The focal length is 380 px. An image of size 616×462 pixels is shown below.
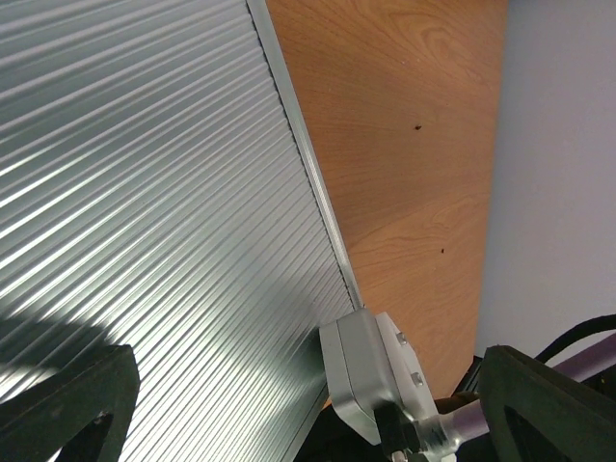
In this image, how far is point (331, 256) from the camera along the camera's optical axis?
0.707ft

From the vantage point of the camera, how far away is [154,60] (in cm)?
12.7

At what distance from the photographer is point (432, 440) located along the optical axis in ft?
0.462

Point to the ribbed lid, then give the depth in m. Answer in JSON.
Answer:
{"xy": [146, 193], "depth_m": 0.126}

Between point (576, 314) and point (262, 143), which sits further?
point (576, 314)

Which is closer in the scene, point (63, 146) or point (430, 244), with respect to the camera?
point (63, 146)

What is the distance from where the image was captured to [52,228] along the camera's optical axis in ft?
0.339

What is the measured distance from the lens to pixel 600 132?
0.633 metres

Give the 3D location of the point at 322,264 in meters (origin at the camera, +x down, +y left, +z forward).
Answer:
(0.019, -0.008, 0.209)

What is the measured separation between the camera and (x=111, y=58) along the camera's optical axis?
11.5cm

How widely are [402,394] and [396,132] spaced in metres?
0.263

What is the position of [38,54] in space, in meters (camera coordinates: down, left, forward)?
(-0.047, 0.071, 0.098)

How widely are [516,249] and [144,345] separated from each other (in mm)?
764

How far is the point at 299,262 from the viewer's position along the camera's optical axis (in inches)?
7.67

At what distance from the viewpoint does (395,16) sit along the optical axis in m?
0.322

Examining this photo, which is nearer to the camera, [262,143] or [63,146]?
[63,146]

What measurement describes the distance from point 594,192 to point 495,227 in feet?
0.558
